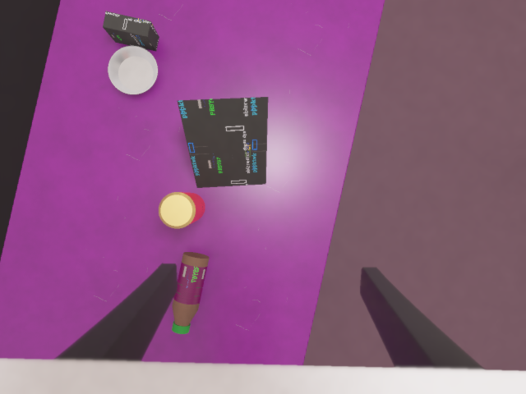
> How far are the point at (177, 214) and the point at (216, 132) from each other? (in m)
0.138 meters.
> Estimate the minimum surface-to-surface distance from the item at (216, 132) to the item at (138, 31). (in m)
0.145 meters.
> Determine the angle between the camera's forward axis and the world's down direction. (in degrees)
3°.
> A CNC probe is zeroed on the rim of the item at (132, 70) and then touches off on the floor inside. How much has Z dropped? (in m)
0.016 meters.
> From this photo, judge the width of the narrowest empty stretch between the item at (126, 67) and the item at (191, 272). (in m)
0.288 meters.
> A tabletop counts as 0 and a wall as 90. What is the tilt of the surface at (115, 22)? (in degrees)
0°.
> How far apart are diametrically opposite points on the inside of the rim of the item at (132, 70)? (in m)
0.083 meters.
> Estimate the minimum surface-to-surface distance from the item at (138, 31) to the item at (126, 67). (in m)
0.006 meters.
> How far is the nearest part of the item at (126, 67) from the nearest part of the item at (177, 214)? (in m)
0.190 meters.
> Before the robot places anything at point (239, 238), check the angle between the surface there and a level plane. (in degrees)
0°.
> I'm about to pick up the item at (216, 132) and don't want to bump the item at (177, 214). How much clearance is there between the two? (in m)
0.011 meters.
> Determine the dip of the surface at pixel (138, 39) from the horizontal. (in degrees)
90°.
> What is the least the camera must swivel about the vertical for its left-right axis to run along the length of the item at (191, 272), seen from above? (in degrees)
78°.
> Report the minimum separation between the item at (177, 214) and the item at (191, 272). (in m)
0.053 meters.
